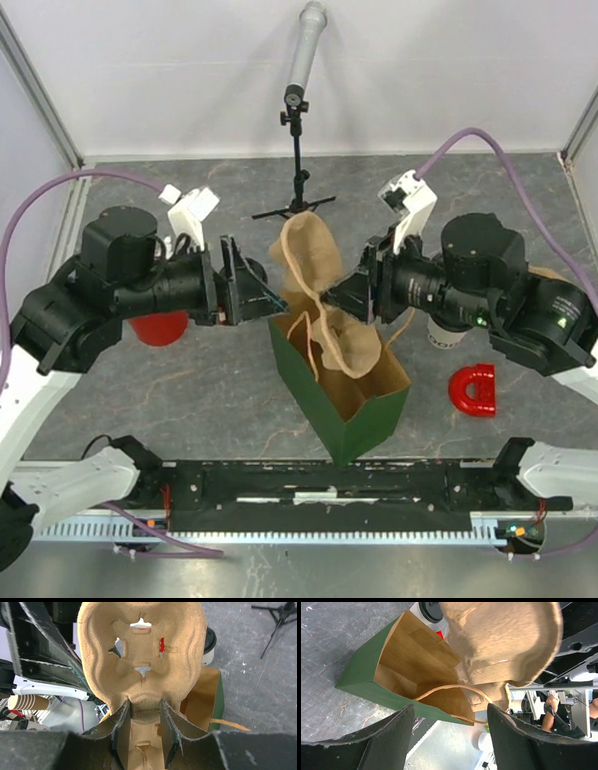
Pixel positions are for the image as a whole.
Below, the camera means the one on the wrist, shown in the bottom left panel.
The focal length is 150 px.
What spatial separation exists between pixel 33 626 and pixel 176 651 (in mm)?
143

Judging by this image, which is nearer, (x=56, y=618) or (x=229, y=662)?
(x=56, y=618)

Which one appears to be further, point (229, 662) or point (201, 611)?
point (229, 662)

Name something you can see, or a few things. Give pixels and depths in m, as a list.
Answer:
- brown cardboard cup carrier [140, 647]: 0.163 m

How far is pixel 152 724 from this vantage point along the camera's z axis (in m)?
0.17

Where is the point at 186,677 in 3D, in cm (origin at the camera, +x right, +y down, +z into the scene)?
(3.6, -0.9, 14.3)

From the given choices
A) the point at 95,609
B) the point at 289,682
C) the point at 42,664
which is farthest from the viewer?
the point at 289,682

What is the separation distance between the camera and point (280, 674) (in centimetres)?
40.6

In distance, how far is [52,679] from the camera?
17.2 centimetres

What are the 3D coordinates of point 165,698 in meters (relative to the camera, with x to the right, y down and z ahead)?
(0.018, 0.012, 0.154)

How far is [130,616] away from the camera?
134 millimetres

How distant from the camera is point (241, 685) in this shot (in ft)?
1.45

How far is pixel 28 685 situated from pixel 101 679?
390 millimetres

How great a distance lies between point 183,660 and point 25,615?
152 millimetres

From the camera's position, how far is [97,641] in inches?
4.87

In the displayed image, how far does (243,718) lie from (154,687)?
0.38m

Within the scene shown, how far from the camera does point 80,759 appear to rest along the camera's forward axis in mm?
40

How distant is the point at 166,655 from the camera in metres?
0.16
